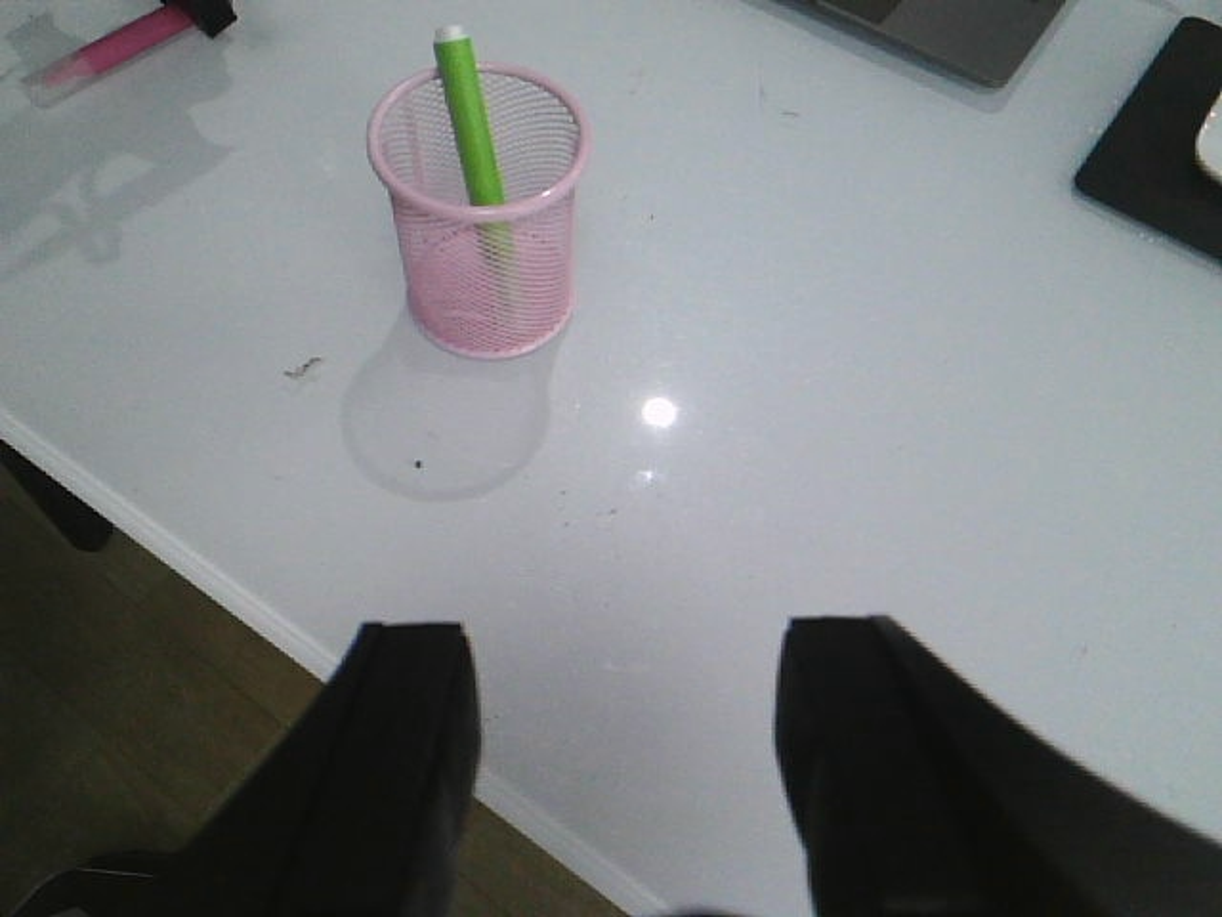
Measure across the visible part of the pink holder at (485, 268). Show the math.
Real span ≈ 7.3 cm
Opposite edges: (392, 212), (571, 212)
Span in pixels = 571 − 392 = 179 px
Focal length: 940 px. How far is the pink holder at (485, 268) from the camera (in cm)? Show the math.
Distance from the camera = focal length × real span / span in pixels = 940 × 7.3 / 179 = 38.3 cm
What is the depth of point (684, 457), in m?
0.43
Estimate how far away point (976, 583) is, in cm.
40.2
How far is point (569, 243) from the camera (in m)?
0.42
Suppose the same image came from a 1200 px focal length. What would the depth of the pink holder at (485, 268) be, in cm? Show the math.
Distance from the camera = focal length × real span / span in pixels = 1200 × 7.3 / 179 = 48.9 cm
